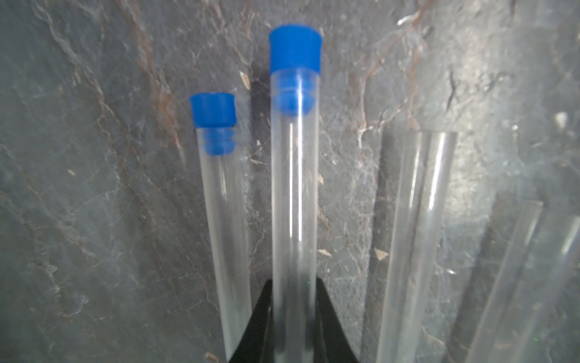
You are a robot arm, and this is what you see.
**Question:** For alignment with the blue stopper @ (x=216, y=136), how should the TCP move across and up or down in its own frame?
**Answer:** Left: 3 cm, up: 7 cm

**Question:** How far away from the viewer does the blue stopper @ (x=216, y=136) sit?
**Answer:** ~8 cm

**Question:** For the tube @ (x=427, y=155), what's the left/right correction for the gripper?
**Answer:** Right: 5 cm

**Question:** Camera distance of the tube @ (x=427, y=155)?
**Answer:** ~8 cm

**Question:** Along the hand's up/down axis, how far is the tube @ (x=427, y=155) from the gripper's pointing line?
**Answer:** Up: 6 cm

